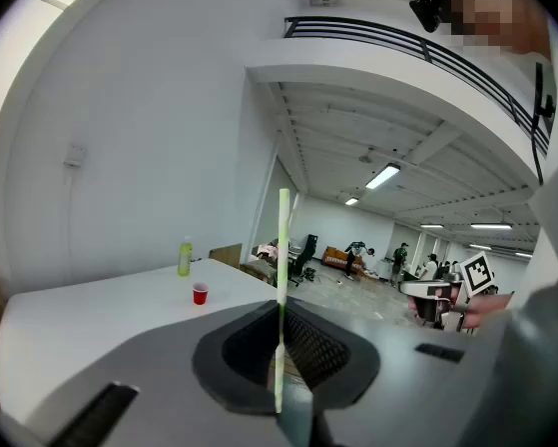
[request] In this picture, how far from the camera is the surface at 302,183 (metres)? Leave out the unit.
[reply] 4.636
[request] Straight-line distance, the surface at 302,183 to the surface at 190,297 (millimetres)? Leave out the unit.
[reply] 4520
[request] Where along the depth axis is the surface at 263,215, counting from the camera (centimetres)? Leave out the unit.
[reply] 282.5
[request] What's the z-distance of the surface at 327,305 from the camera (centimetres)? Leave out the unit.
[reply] 262.1
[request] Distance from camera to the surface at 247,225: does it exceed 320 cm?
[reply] no
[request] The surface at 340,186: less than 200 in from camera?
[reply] yes
